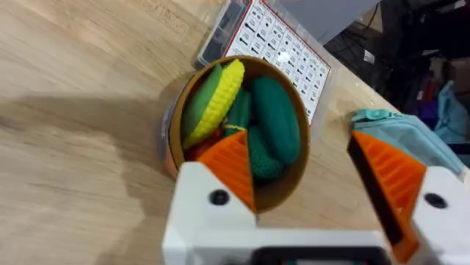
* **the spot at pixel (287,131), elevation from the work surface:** 104 mm
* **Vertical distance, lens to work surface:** 285 mm
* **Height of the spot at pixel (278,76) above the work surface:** 95 mm
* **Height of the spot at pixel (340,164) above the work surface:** 0 mm
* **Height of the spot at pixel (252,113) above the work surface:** 74 mm
